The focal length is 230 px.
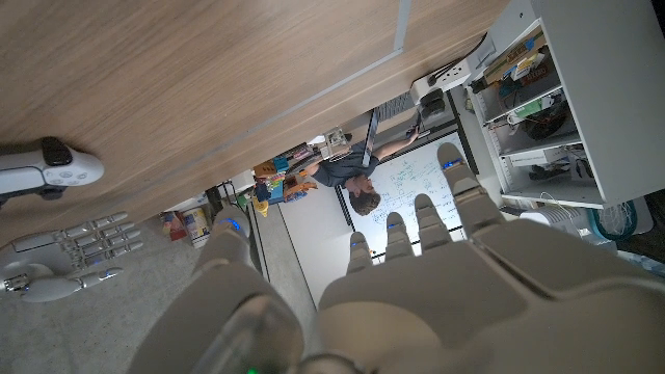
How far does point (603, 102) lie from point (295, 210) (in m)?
2.436

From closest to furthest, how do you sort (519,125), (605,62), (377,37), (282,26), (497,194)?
(282,26), (377,37), (605,62), (519,125), (497,194)

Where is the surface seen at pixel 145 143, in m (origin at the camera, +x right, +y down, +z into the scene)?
(-0.316, -0.084, 0.387)

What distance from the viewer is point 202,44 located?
9.74 inches

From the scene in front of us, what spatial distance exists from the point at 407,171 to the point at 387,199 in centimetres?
30.7

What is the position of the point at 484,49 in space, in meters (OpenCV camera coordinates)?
(0.993, -0.901, 1.513)

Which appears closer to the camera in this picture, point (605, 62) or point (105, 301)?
point (105, 301)

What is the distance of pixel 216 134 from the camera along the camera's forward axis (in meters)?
0.461

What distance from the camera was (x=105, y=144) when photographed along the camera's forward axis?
1.135 ft

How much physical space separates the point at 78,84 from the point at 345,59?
0.337 meters

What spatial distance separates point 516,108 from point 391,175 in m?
1.006

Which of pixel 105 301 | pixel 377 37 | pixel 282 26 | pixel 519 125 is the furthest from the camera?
pixel 519 125

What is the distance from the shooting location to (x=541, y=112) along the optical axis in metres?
1.642

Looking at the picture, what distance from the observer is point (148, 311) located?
1050 mm

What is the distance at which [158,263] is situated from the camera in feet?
3.859

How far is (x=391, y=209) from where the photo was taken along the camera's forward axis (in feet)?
7.207

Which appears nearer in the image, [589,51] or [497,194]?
[589,51]

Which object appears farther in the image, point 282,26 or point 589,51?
point 589,51

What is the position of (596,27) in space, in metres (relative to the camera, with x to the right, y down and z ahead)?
(1.298, -0.775, 1.137)

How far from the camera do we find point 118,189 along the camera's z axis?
20.50 inches

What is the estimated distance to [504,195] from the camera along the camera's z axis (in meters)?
2.048

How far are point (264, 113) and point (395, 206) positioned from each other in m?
1.891

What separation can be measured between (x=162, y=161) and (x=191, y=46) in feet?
1.045
